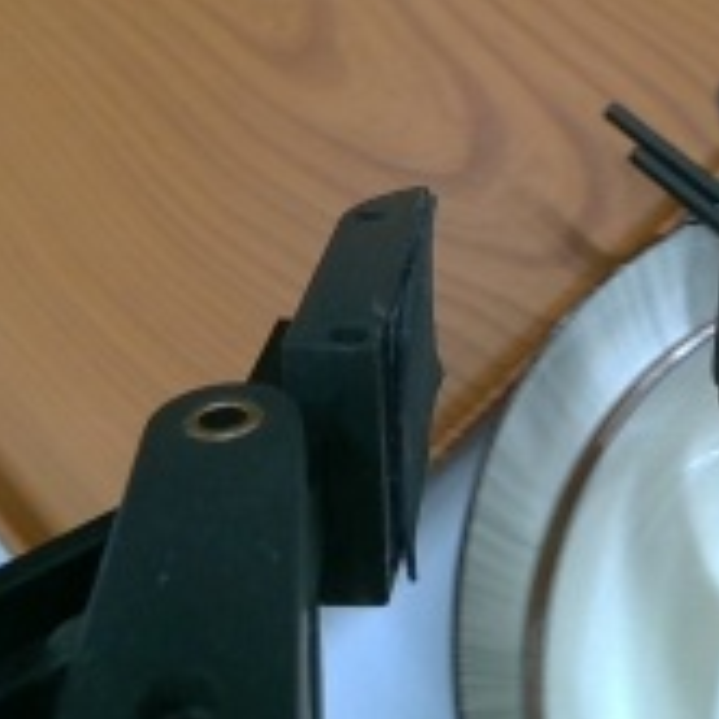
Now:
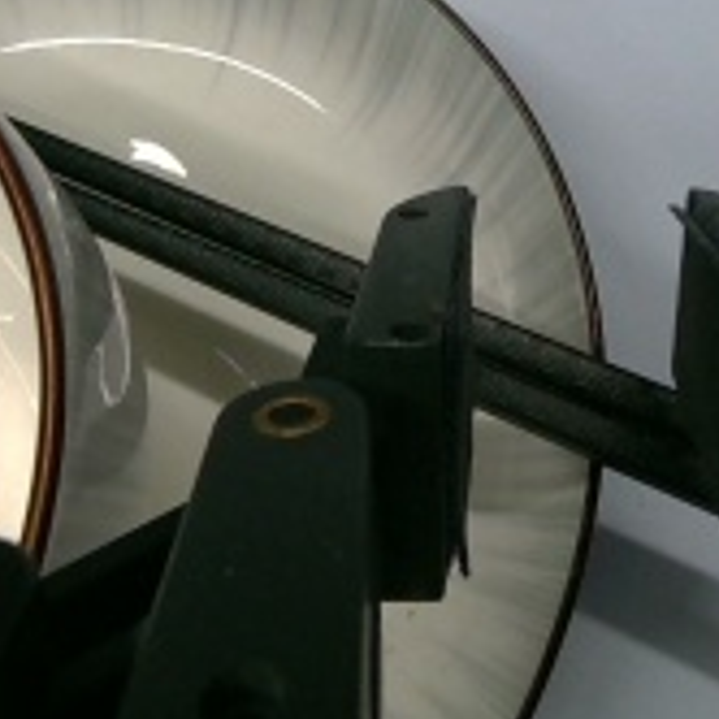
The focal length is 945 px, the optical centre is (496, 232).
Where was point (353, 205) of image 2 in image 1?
out of view
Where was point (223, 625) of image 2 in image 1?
on the gripper
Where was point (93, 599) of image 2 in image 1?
on the gripper
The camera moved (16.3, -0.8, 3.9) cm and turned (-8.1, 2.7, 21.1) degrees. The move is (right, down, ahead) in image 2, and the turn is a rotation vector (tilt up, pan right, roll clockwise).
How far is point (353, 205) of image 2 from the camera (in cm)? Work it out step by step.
Same point in image 1: out of view, so can't triangulate
Depth ≈ 15.7 cm
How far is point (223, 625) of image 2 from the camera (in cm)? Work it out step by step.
Same point in image 1: it moves with the camera, so can't triangulate
Depth ≈ 5.2 cm
